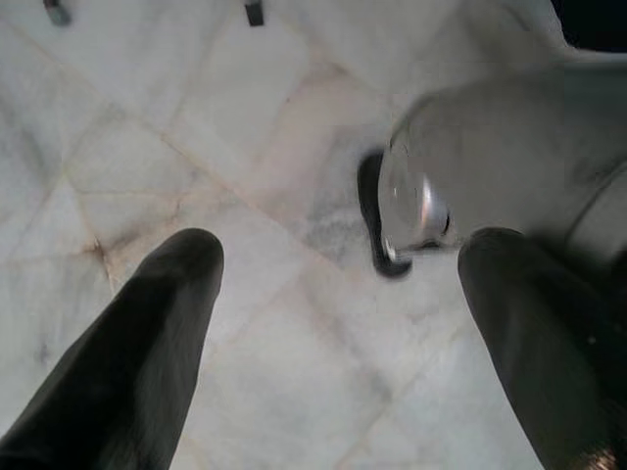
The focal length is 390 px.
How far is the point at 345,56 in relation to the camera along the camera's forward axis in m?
0.572

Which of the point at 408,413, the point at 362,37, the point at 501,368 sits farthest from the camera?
the point at 408,413

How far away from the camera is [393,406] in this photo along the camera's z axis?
63.5 centimetres

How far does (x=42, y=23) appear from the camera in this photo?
0.590 m

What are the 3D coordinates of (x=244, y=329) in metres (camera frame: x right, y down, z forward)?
(-0.114, 0.151, 0.636)

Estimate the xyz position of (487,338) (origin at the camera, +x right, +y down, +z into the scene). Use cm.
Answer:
(3.9, 2.3, 8.8)

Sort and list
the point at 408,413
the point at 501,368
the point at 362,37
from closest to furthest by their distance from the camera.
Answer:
the point at 501,368, the point at 362,37, the point at 408,413

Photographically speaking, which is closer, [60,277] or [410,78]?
[410,78]

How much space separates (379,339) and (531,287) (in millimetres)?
577

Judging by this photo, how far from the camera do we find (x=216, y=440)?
0.659 metres

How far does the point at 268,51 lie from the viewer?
57.6cm

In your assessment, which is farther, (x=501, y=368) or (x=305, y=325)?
(x=305, y=325)

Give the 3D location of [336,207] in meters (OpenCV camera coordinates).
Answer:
(0.034, -0.045, 0.602)

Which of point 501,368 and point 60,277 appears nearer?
point 501,368

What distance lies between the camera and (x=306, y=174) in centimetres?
59.8

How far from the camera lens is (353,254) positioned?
2.002 feet

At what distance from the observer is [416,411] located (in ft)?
2.079

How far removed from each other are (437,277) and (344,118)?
0.281 metres

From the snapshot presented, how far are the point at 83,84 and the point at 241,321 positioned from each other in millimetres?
444

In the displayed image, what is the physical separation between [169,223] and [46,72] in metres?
0.300

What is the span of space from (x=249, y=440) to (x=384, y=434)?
22.6cm

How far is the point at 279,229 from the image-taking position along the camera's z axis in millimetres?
612

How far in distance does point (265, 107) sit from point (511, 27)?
1.231 ft
